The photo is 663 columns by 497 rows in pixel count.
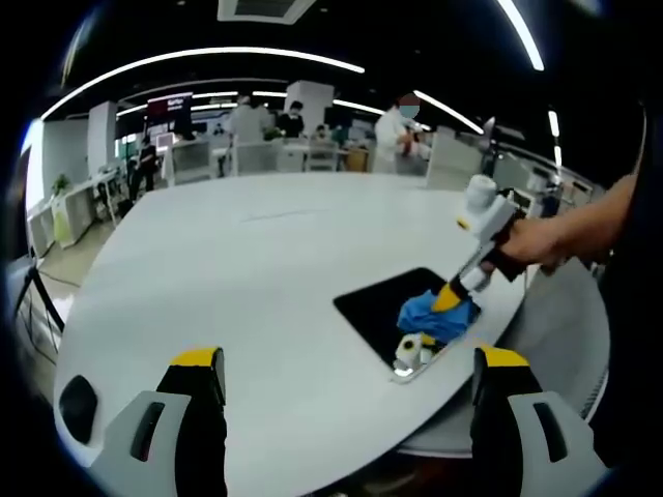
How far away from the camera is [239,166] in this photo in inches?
80.56

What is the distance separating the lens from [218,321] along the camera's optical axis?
0.867ft

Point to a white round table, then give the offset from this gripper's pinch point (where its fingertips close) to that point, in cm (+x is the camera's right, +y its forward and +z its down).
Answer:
(238, 259), offset (-20.1, 27.8, -3.7)

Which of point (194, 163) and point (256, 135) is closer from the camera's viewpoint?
point (194, 163)

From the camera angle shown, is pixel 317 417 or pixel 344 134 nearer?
pixel 317 417

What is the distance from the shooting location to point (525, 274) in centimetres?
48.0

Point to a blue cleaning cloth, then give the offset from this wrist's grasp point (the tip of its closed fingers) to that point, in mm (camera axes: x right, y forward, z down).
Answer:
(432, 316), offset (133, 163, 41)

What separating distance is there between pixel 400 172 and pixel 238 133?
6.274ft

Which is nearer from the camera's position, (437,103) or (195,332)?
(195,332)

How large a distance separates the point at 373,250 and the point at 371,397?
339mm

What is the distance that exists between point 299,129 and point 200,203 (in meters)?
3.27

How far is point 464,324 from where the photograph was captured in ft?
0.88

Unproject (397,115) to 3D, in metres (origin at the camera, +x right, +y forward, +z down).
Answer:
(0.500, 1.647, -1.228)

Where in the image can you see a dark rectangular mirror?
(385, 302)

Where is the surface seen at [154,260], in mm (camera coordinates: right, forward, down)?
(-410, 353, 17)

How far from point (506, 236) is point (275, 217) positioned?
21.82 inches

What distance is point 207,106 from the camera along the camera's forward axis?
117.78 inches

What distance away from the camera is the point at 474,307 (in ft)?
1.12

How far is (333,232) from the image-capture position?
21.85 inches

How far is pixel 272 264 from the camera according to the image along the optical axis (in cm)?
40.1
